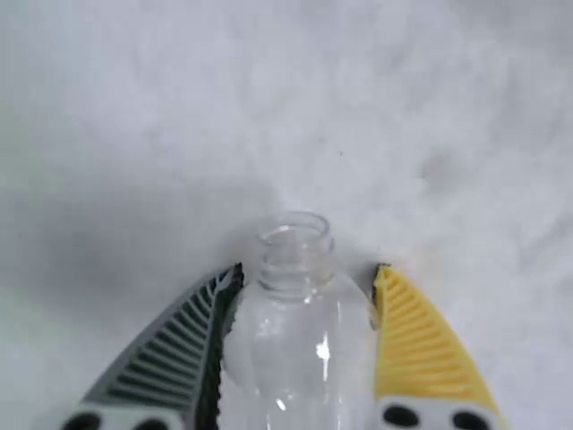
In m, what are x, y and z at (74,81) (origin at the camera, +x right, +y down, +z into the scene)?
(-0.056, -0.035, 0.106)

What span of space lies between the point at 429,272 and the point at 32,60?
126 millimetres

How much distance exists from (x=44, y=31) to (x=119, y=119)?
0.027 meters

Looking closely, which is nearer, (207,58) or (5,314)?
(207,58)

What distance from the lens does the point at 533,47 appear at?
0.103 meters

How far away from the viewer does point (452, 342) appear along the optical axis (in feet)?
0.305

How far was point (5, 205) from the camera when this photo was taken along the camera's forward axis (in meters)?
0.118

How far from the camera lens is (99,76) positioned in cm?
10.6

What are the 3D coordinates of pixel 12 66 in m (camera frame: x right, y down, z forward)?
(-0.072, -0.039, 0.105)

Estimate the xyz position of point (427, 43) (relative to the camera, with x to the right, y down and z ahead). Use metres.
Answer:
(0.035, -0.044, 0.103)

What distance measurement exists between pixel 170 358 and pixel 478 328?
9.9 cm

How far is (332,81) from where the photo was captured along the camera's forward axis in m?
0.106

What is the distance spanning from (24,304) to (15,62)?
0.244ft

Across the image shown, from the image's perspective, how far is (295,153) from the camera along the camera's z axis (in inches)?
4.46

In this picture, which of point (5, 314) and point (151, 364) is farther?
point (5, 314)

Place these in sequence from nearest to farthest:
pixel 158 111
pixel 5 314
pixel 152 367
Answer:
pixel 152 367 → pixel 158 111 → pixel 5 314

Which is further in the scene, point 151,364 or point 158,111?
point 158,111

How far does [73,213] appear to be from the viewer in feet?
0.392

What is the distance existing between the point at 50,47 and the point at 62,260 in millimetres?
61

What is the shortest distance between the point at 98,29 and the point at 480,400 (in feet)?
0.396

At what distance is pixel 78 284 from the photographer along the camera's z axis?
5.03 inches

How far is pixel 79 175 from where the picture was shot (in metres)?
0.115

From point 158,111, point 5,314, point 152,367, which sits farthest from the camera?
point 5,314
